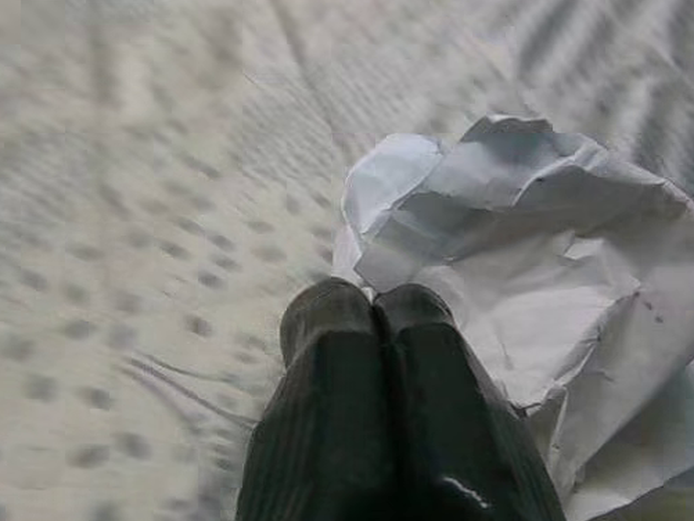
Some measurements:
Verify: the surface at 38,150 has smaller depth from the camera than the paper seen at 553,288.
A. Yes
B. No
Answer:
B
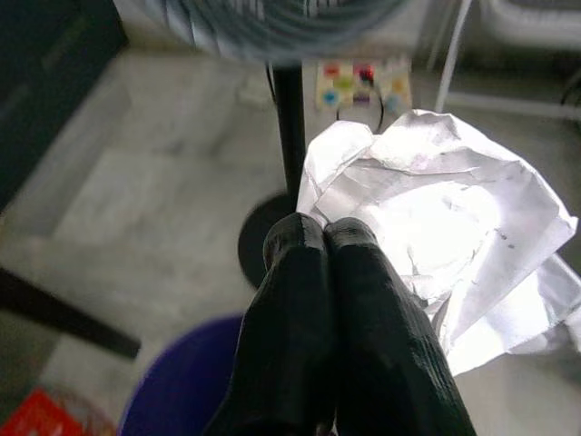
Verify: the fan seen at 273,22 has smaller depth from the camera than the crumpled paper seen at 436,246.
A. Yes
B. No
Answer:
B
